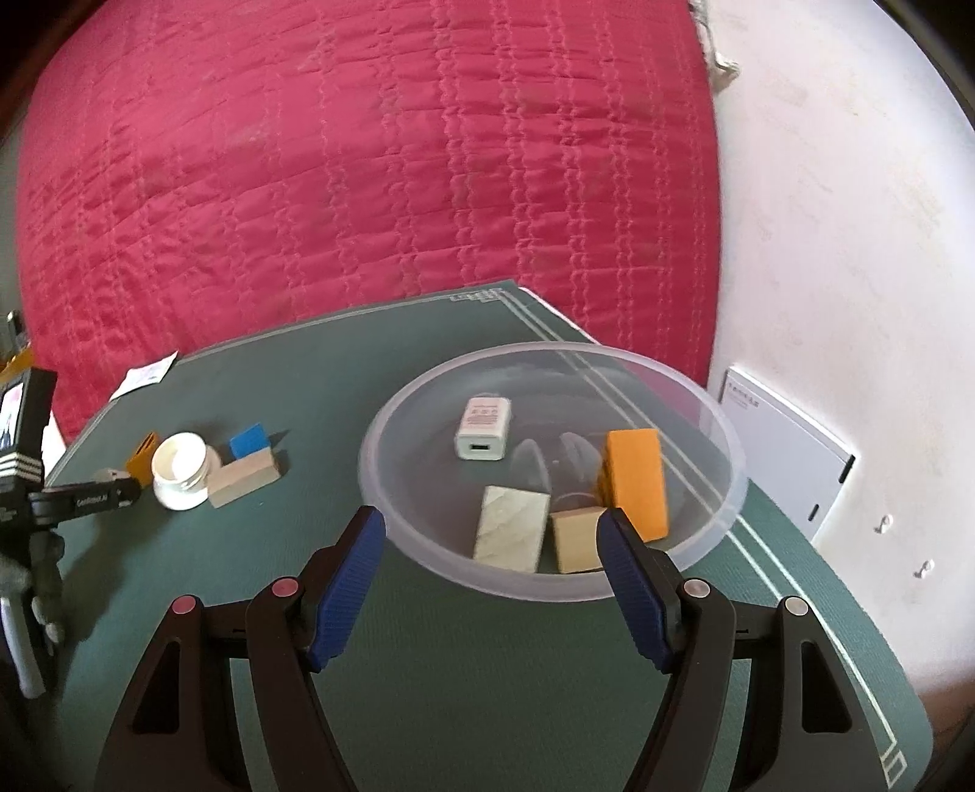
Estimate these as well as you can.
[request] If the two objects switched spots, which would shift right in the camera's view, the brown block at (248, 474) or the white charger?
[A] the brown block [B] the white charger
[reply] [A] the brown block
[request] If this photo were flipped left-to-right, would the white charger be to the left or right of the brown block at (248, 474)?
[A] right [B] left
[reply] [B] left
